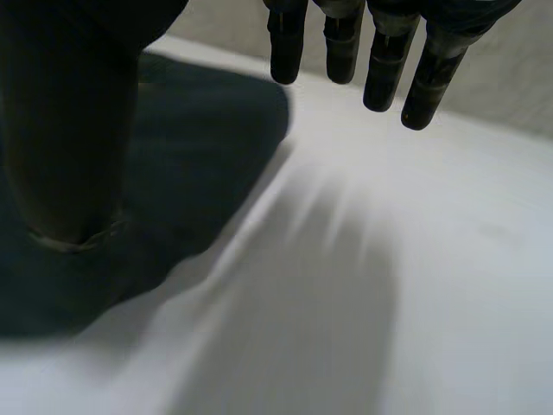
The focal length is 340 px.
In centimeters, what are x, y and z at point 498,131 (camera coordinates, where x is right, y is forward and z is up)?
(35.8, 53.7, 11.6)

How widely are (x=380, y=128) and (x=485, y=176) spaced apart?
0.128m

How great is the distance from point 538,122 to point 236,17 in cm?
55.3

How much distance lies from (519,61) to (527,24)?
50 millimetres

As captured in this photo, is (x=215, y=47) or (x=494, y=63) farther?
(x=215, y=47)

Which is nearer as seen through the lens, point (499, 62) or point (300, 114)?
point (300, 114)

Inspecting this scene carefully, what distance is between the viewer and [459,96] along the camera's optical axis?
0.569 metres

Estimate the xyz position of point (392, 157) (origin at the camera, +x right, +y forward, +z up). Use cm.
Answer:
(12.0, 34.2, 4.7)

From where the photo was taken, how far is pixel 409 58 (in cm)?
56.7

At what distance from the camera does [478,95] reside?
21.98 inches

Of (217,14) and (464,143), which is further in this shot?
(217,14)

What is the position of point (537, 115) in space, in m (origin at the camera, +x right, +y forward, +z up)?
(0.426, 0.543, 0.144)

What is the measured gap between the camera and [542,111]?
538mm

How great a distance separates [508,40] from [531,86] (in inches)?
3.20

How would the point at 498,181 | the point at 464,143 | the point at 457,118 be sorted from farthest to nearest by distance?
the point at 457,118
the point at 464,143
the point at 498,181

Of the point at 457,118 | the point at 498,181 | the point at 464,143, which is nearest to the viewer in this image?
the point at 498,181

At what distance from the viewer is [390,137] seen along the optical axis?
397mm

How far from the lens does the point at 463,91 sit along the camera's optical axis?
563 mm

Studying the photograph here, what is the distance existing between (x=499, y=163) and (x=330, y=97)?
237 millimetres

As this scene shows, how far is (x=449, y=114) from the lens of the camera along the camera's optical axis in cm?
57.2

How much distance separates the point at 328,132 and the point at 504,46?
36.7 cm

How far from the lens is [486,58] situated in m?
0.531

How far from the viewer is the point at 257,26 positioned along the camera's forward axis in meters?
0.630
